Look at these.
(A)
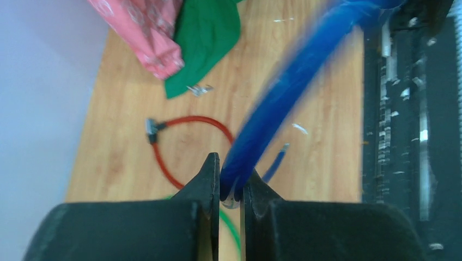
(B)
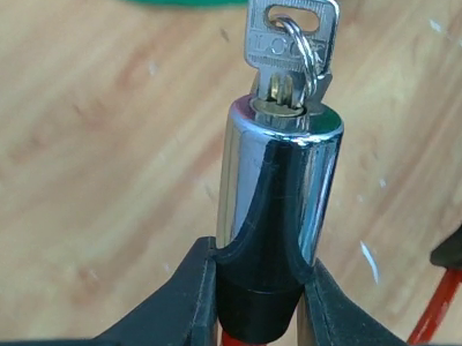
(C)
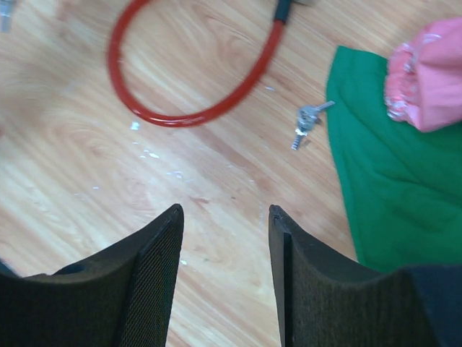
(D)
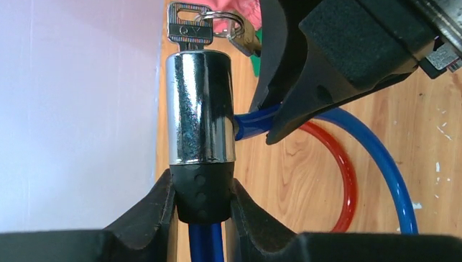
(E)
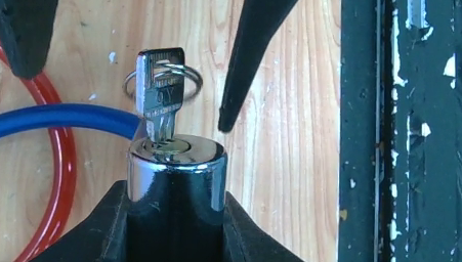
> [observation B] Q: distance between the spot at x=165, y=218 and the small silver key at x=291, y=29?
303 millimeters
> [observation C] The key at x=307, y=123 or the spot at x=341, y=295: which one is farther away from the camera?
The key at x=307, y=123
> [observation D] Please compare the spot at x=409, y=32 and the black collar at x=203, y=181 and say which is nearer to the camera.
The spot at x=409, y=32
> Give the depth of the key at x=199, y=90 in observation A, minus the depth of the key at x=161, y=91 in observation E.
460 millimeters
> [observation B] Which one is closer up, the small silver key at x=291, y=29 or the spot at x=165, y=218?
The small silver key at x=291, y=29
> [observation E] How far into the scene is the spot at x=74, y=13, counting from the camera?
254 millimeters
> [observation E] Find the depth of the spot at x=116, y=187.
138 millimeters
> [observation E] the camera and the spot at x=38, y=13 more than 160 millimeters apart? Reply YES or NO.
NO
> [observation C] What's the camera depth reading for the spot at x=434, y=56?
227 millimeters
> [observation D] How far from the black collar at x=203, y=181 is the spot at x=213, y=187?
4 millimeters
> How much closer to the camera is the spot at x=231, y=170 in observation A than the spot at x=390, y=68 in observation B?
368 millimeters
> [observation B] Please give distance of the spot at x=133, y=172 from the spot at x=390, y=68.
259 millimeters
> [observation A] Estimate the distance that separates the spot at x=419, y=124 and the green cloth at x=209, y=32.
471 millimeters
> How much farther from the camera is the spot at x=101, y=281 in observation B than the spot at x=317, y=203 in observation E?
100 millimeters
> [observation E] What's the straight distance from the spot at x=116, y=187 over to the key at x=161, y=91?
49 millimeters
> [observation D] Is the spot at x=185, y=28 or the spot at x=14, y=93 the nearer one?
The spot at x=185, y=28
